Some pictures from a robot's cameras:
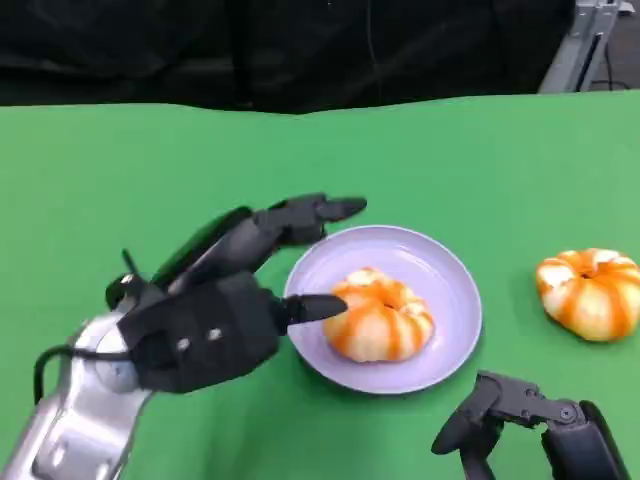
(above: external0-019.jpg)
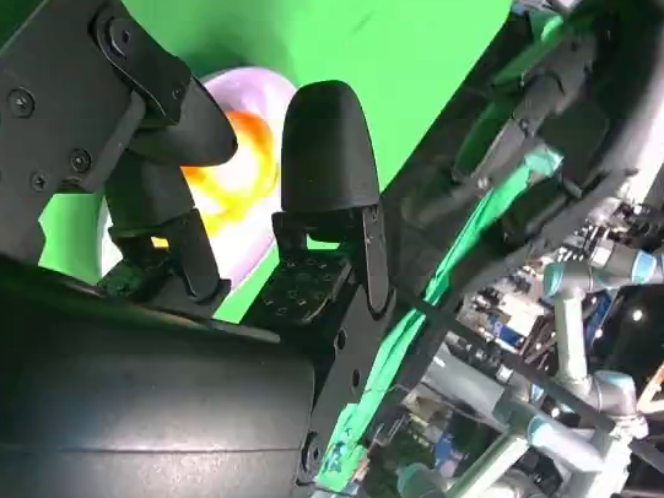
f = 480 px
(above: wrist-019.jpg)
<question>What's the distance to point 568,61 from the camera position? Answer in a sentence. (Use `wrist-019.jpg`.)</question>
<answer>The range from the camera to point 568,61 is 18.8 cm.</answer>
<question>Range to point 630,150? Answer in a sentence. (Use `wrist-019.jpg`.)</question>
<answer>Seen from the camera, point 630,150 lies at a depth of 19.2 cm.</answer>
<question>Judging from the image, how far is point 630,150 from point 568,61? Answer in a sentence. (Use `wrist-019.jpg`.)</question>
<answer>A straight line from point 630,150 to point 568,61 would be 4.3 cm long.</answer>
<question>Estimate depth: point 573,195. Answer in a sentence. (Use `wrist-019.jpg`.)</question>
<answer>The camera is separated from point 573,195 by 20.6 cm.</answer>
